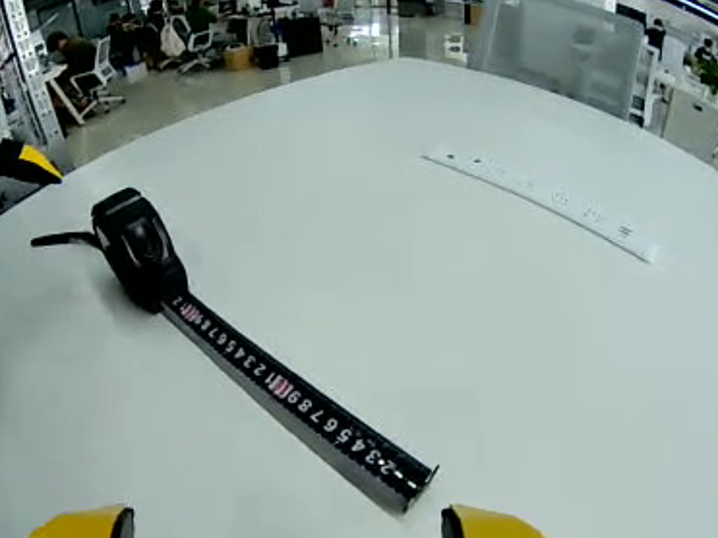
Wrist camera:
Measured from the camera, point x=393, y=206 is 41.2 cm away.
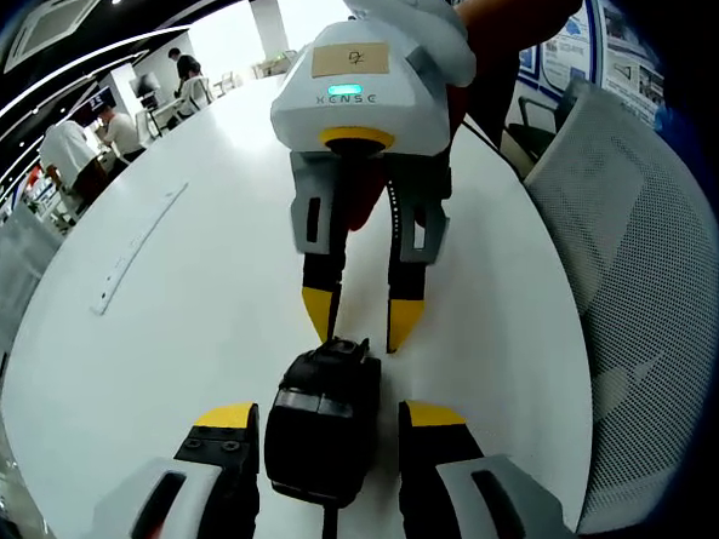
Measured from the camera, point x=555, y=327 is 17.3 cm away.
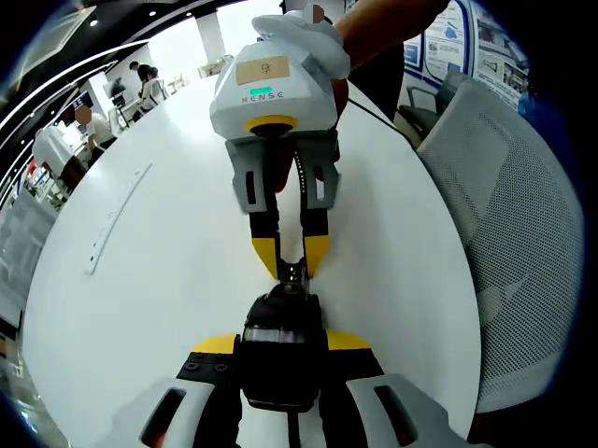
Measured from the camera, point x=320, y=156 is 13.7 cm away.
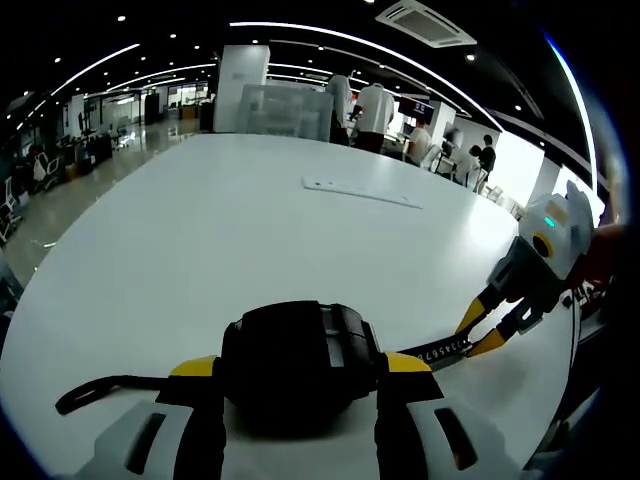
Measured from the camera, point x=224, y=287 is 18.4 cm away.
